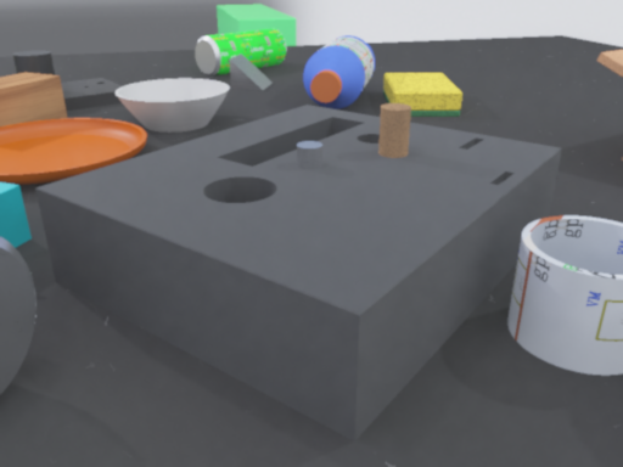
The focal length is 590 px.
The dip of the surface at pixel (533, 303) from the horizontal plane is 90 degrees.
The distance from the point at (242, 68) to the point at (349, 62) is 7.1 inches.
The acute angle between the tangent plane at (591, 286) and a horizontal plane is 90 degrees.
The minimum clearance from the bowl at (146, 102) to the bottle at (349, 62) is 3.2 inches.
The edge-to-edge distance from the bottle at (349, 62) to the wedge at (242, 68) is 3.0 inches.
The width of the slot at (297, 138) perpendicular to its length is 1.0 inches.
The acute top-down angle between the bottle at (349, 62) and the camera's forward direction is 12 degrees.
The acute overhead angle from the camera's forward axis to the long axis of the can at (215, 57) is 43 degrees.
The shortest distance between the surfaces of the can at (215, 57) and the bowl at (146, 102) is 7.2 inches.
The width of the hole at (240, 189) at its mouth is 1.4 inches.
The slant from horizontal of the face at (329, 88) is 90 degrees.
